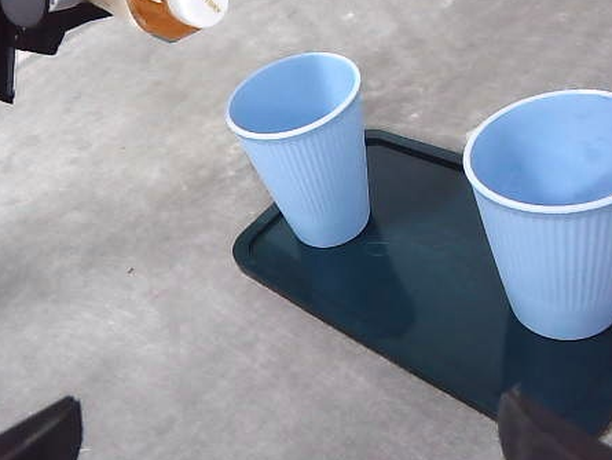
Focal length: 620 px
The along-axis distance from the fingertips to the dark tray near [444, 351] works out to 0.202 m.
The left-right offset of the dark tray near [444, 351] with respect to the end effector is 0.086 m right.
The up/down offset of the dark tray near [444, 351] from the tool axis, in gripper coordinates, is 0.099 m down.
